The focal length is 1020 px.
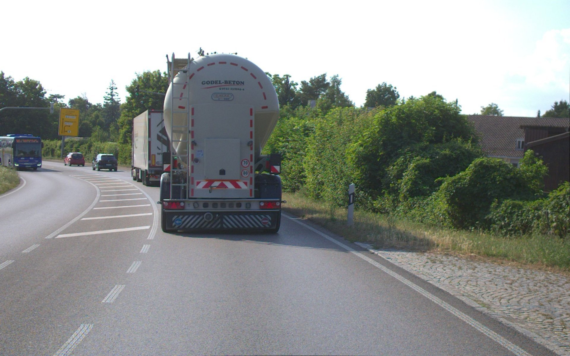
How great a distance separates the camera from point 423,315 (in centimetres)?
1038

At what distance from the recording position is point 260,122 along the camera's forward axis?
2101 cm

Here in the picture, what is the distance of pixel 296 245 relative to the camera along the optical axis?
61.5 feet

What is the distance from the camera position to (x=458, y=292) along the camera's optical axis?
1226 cm

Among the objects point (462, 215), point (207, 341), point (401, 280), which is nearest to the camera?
point (207, 341)

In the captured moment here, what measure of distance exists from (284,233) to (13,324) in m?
12.3

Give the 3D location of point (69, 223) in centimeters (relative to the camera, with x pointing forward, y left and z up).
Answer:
(2392, 503, -114)

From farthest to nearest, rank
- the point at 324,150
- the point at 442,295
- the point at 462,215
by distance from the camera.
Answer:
the point at 324,150
the point at 462,215
the point at 442,295

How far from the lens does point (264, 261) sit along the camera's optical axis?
15.6m

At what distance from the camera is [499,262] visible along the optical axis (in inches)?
652

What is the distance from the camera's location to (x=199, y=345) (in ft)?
27.9

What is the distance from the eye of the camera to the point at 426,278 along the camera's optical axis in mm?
13912

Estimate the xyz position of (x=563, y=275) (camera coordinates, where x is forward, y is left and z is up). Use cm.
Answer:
(1524, -419, -150)

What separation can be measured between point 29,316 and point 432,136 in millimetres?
21353

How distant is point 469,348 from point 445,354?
35 cm

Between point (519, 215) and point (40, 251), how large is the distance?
1050cm

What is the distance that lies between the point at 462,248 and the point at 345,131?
16635 mm

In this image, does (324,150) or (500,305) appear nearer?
(500,305)

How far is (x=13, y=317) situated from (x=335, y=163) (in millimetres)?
25401

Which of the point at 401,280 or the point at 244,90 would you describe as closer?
the point at 401,280

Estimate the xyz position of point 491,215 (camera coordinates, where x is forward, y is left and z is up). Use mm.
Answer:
(22944, -4693, -921)

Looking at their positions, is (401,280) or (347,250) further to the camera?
(347,250)

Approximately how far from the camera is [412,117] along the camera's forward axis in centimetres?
3001
